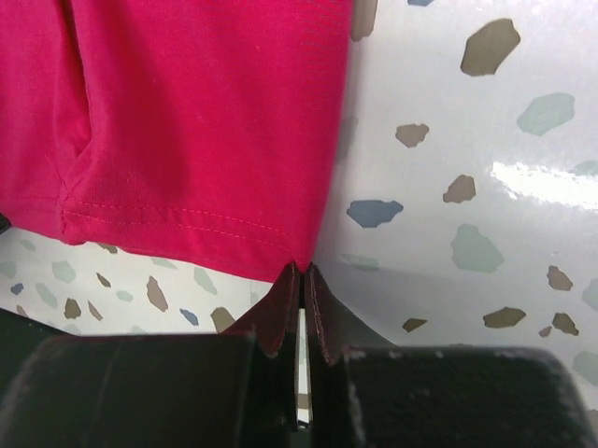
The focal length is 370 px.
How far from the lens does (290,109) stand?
0.12 meters

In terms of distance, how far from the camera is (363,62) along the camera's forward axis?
115 millimetres

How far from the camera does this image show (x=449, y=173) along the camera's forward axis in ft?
0.39

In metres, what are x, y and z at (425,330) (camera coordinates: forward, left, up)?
(0.145, -0.047, -0.040)

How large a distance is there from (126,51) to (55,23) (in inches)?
1.38

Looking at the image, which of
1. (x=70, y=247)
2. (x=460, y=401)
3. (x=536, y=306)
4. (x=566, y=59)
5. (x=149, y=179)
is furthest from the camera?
(x=70, y=247)

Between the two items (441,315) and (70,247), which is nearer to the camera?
(441,315)

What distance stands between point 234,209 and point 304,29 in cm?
6.9

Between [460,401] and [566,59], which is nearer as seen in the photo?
[460,401]

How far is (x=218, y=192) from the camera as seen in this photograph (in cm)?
14.6

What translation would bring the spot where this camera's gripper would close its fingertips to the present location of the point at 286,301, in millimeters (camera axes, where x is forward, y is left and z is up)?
(-47, 4, -2)

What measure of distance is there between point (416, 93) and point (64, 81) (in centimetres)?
13.8

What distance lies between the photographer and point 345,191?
13.4 centimetres

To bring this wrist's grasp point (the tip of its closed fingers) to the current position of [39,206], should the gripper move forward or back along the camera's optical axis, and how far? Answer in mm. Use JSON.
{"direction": "forward", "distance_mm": 40}

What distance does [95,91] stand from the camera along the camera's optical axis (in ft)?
0.44

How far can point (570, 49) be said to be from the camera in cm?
9.6

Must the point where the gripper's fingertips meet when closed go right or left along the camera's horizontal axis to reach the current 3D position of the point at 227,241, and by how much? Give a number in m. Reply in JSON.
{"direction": "left", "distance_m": 0.031}

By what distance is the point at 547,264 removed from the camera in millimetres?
120

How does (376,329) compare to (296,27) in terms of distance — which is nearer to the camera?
(296,27)

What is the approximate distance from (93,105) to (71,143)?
3.4cm

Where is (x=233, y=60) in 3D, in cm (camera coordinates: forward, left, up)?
(12.2, 2.5, 5.7)

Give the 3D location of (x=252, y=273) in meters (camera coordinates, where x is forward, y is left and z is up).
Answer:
(0.155, 0.023, -0.018)

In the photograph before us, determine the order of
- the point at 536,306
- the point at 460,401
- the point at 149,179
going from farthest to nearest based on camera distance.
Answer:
the point at 149,179
the point at 536,306
the point at 460,401

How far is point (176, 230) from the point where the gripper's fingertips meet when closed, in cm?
5.8

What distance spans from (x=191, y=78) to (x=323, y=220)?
0.231ft

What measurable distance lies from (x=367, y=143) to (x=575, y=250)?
7.4cm

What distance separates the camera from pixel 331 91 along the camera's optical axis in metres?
0.12
